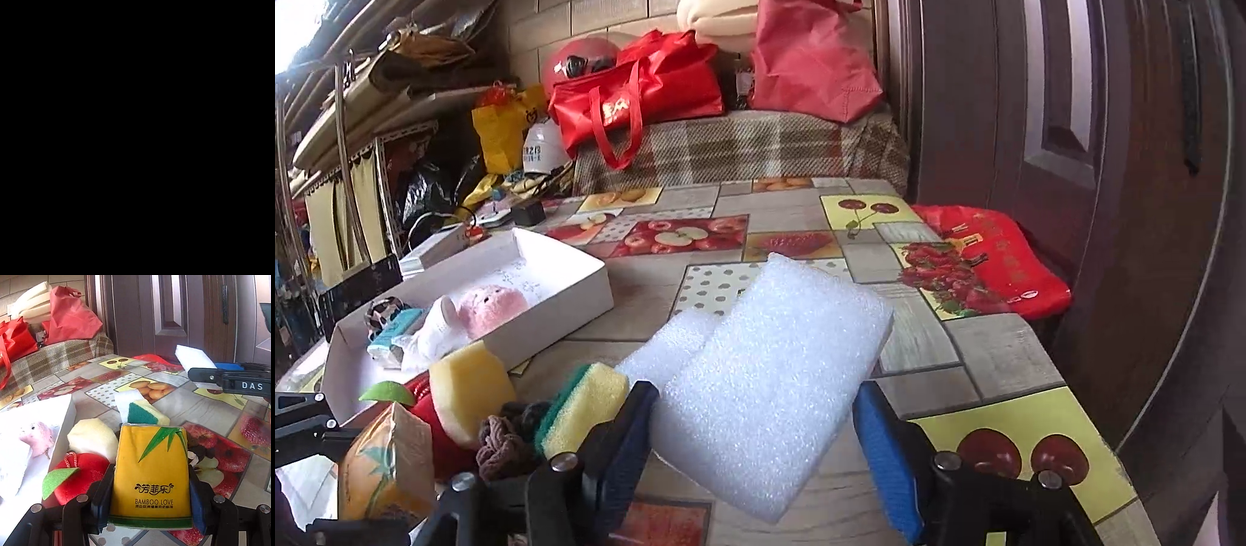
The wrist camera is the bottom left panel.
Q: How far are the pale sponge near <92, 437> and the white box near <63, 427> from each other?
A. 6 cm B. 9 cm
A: B
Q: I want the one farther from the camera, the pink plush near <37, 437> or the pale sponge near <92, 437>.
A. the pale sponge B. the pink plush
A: B
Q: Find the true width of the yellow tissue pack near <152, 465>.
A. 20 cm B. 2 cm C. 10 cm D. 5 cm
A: D
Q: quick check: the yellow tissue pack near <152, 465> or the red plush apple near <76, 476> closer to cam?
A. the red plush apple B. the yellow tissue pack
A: B
